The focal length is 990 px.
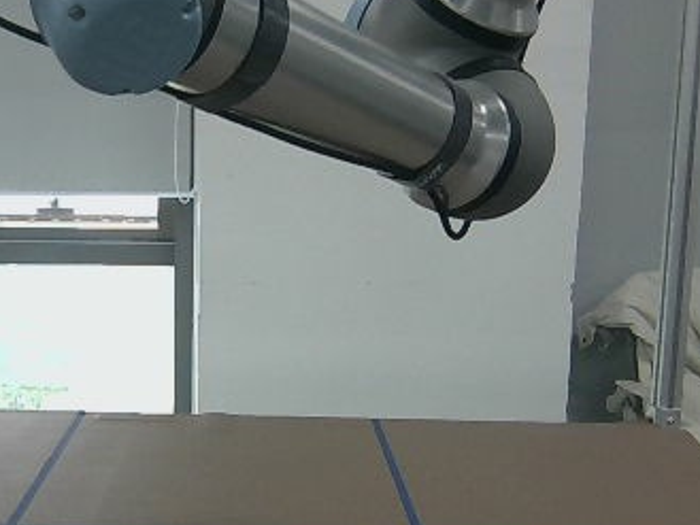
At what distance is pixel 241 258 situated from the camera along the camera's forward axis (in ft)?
8.040

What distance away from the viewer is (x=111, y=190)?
2519 millimetres

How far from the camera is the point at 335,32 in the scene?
1.977 feet

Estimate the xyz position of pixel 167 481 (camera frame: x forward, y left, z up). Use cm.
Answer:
(106.4, 20.0, -24.1)

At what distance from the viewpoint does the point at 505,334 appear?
2.539 meters

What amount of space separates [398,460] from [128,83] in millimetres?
764

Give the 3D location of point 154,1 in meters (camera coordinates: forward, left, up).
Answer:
(0.479, 0.096, 0.129)

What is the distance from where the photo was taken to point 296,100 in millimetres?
597

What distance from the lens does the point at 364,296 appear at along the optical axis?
2.488m

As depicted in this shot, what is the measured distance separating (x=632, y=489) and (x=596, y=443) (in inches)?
6.34

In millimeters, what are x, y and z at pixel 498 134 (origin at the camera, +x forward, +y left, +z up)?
(707, -102, 89)

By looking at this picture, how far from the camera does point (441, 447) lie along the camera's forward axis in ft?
4.069

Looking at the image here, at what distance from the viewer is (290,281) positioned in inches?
97.10

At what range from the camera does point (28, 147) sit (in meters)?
2.477
